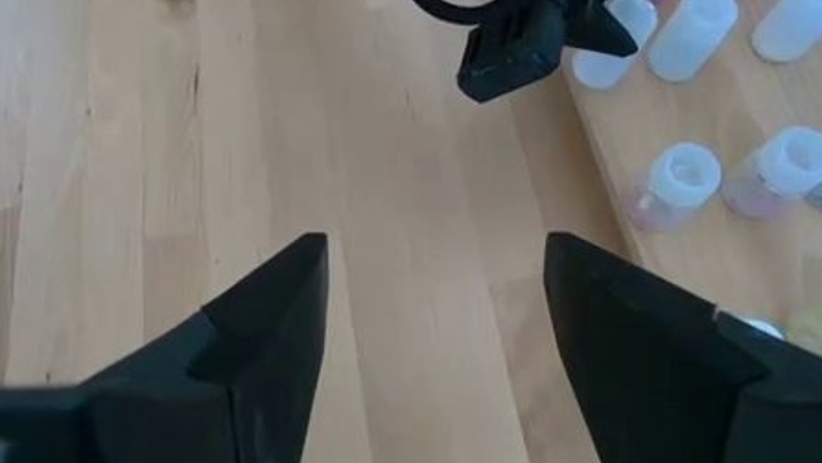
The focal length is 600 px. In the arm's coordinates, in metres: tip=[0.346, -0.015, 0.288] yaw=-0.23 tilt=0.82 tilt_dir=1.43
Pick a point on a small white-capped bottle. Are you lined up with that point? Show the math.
Small white-capped bottle: pixel (815, 4)
Spot straight below the gripper: (438, 387)
Gap right in the picture: about 0.233 m
Gap up in the picture: about 0.206 m
Picture right, in the arm's axes = (cos(yaw), sin(yaw)) = (cos(-0.23), sin(-0.23)) = (0.974, -0.228)
Picture up, in the arm's axes = (-sin(yaw), cos(yaw)) = (0.228, 0.974)
Move = gap right * picture right + gap up * picture up = 0.233 * (0.974, -0.228) + 0.206 * (0.228, 0.974) = (0.274, 0.148) m
New position = tip + move = (0.346, -0.015) + (0.274, 0.148) = (0.620, 0.133) m
Length of the move = sqrt(0.274^2 + 0.148^2) = 0.311 m
Lined up (within 0.02 m)? 0.311 >= 0.02, so no
